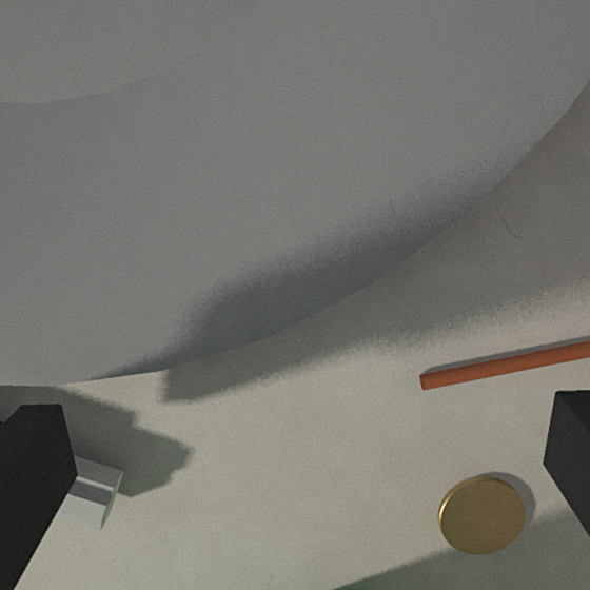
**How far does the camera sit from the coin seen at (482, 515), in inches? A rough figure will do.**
Approximately 5 in

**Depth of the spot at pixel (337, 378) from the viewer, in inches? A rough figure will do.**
Approximately 5 in

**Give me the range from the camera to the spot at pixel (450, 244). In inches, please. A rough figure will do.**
Approximately 5 in

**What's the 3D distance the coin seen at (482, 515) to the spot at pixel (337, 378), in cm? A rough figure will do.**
Approximately 5 cm

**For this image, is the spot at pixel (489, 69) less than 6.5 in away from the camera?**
Yes

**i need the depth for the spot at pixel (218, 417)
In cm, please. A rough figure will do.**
Approximately 12 cm

